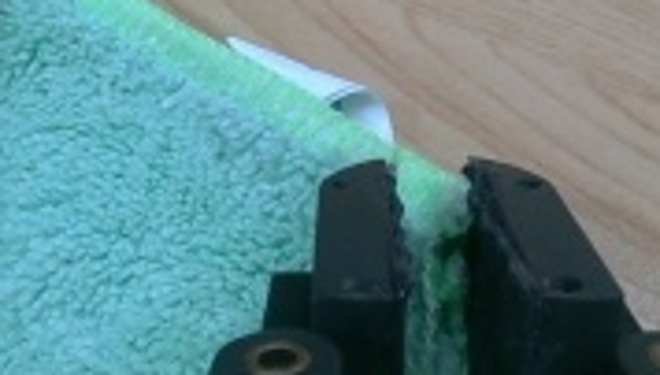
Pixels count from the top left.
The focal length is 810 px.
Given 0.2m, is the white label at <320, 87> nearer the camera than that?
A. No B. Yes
B
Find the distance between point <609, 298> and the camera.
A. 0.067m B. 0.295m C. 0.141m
A
